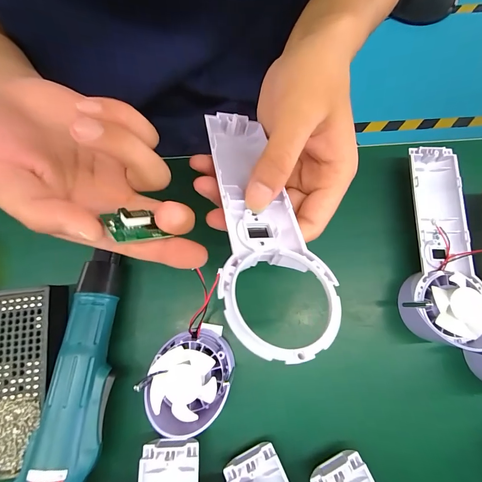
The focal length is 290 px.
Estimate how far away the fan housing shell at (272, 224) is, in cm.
16.9
